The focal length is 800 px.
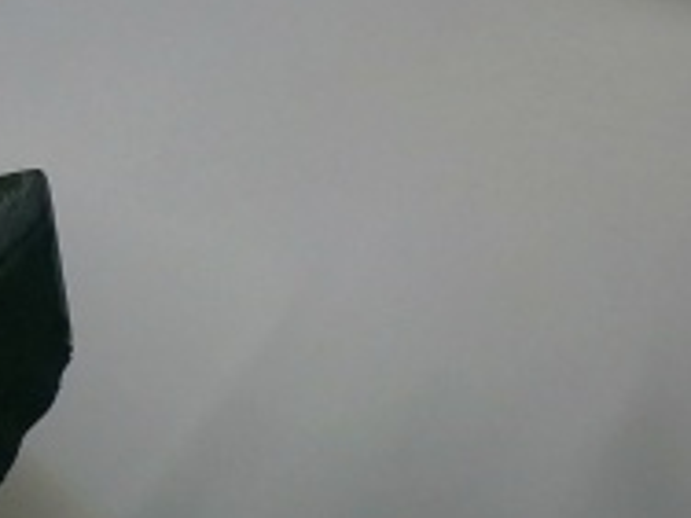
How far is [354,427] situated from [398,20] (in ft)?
0.503

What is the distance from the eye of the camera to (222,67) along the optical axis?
281mm

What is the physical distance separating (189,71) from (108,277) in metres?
0.093

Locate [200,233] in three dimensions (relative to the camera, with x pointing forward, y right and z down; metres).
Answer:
(0.230, -0.041, -0.007)

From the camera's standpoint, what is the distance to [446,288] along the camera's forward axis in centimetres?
19.6

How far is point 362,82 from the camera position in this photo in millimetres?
256

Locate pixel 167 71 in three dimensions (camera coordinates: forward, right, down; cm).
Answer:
(28.9, -6.4, -6.8)

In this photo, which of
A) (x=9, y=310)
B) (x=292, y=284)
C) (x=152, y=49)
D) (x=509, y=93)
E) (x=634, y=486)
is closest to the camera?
(x=9, y=310)

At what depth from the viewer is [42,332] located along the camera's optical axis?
0.290ft

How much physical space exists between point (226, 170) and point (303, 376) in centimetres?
8.3

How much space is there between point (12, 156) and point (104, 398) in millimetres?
119

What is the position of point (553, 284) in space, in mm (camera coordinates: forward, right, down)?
(188, 49, 6)

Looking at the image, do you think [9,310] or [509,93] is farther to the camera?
[509,93]

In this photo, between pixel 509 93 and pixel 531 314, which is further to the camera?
pixel 509 93

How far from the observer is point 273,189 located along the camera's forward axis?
234 mm

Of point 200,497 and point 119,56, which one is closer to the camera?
point 200,497

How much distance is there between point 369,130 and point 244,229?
0.049 m

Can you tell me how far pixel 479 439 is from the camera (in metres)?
0.168

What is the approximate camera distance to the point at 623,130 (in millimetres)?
214

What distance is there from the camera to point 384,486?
16.7cm

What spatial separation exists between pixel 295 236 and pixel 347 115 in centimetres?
4.9

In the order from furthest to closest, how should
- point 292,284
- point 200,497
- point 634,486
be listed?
point 292,284, point 200,497, point 634,486

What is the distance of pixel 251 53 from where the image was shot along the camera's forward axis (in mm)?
283
